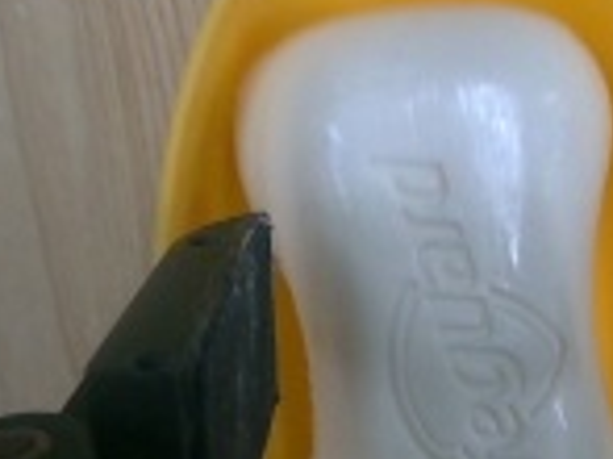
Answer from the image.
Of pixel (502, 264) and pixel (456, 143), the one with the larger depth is pixel (456, 143).
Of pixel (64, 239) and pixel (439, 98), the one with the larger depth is pixel (64, 239).
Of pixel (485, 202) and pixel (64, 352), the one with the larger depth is pixel (64, 352).
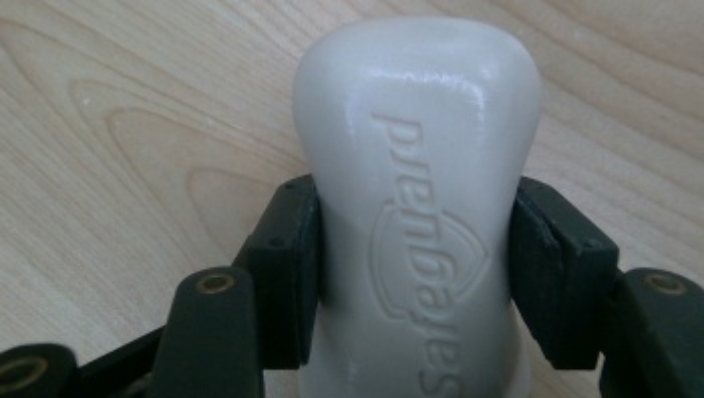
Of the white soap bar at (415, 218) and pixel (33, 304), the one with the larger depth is pixel (33, 304).
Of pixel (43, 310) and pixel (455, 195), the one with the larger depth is pixel (43, 310).
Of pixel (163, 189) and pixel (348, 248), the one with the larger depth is pixel (163, 189).
